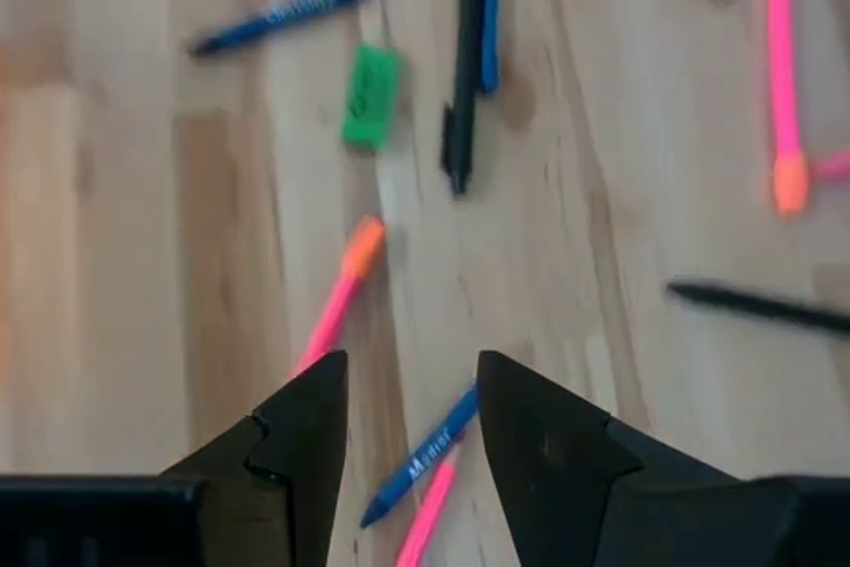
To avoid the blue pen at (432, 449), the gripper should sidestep left.
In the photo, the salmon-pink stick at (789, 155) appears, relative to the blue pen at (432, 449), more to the right.
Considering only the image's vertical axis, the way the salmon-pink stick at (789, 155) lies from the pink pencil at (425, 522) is up.
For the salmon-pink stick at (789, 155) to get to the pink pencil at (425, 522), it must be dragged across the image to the left.
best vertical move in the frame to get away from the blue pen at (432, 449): up
